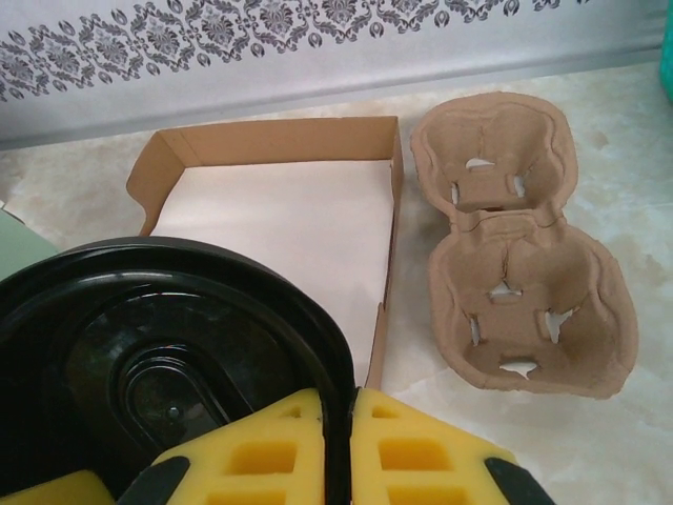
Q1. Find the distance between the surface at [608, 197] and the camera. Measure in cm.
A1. 29.3 cm from the camera.

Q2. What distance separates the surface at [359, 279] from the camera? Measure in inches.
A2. Somewhere near 11.3 in.

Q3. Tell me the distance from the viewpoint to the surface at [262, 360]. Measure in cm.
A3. It's 9.8 cm away.

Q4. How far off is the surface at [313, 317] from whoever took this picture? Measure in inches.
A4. I'd say 3.3 in.

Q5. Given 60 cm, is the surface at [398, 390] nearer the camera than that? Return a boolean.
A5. True

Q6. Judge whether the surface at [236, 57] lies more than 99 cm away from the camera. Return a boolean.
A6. False

